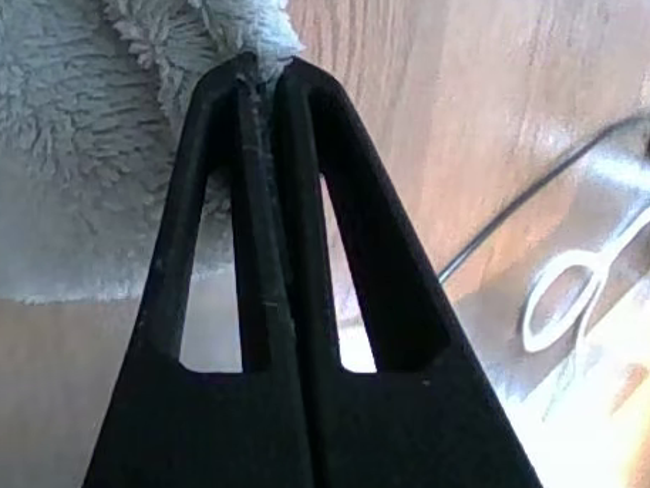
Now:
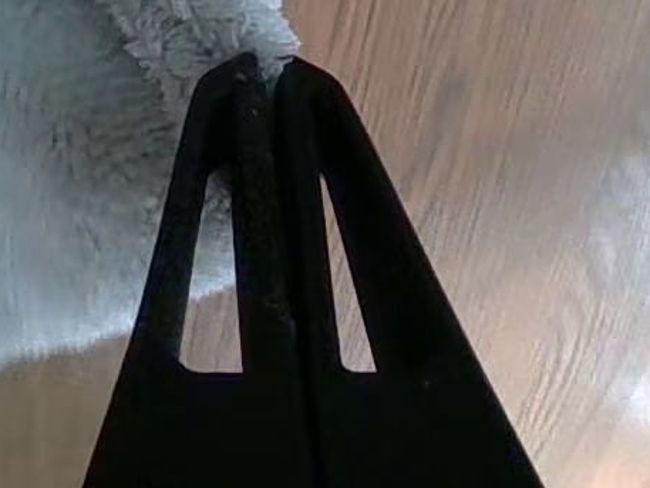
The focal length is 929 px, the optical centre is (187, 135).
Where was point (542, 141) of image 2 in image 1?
out of view
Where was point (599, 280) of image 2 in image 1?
out of view
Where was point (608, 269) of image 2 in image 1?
out of view
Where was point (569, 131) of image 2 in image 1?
out of view
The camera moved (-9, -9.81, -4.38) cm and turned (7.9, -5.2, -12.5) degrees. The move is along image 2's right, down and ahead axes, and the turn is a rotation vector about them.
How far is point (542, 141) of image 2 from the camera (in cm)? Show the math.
Match in image 1: out of view, so can't triangulate
Estimated depth ≈ 42.5 cm
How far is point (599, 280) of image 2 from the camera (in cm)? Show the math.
Match in image 1: out of view, so can't triangulate
Estimated depth ≈ 52.3 cm
